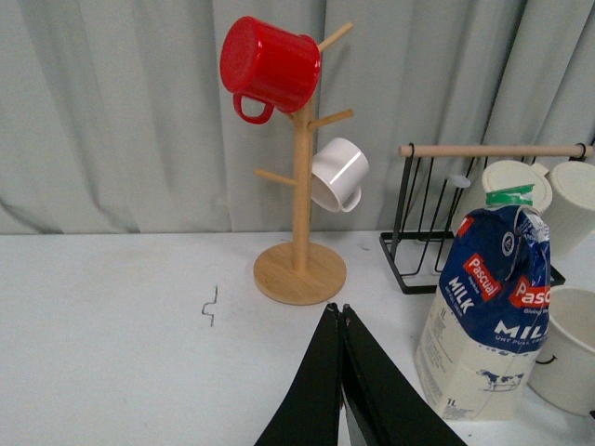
the camera and the spot at (183, 189) more than 50 inches apart? (Y/N) N
How far into the scene is the spot at (62, 236), counting from the camera? around 22.9 inches
Report the depth value at the spot at (472, 406). around 12.6 inches
